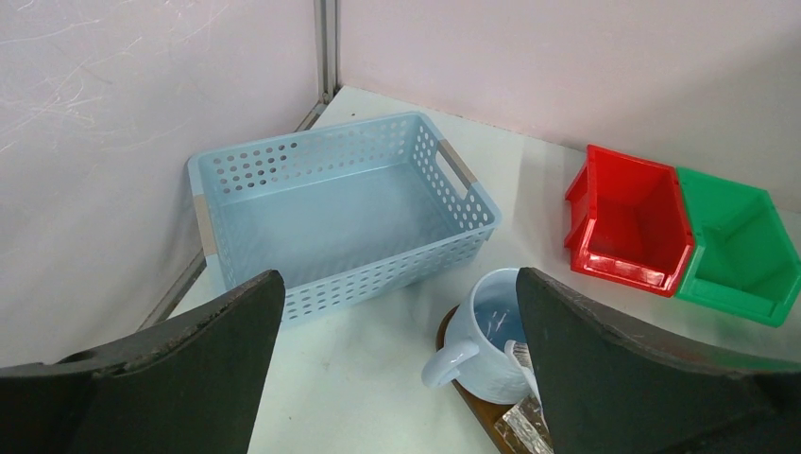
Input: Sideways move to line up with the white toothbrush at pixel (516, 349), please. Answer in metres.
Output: right by 0.070 m
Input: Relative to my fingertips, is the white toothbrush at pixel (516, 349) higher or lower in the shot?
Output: lower
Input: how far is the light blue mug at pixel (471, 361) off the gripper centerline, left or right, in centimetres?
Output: right by 5.9 cm
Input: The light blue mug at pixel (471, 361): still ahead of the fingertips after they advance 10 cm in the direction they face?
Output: nope
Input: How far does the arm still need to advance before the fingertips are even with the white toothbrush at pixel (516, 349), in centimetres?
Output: roughly 2.0 cm
